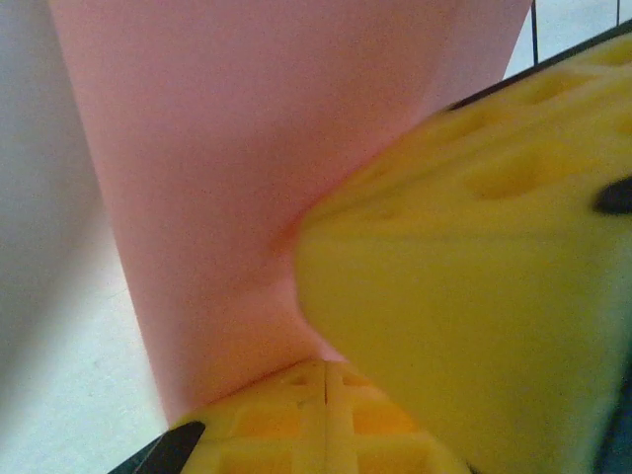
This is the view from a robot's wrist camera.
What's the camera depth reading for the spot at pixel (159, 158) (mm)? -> 60 mm
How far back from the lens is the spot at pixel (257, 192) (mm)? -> 70 mm
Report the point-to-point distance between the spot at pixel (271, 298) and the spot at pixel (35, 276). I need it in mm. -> 40 mm
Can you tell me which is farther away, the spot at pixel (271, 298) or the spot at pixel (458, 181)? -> The spot at pixel (271, 298)
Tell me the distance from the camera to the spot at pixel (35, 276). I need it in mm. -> 56 mm
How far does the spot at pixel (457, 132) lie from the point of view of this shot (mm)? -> 60 mm
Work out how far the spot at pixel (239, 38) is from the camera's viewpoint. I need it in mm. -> 63 mm
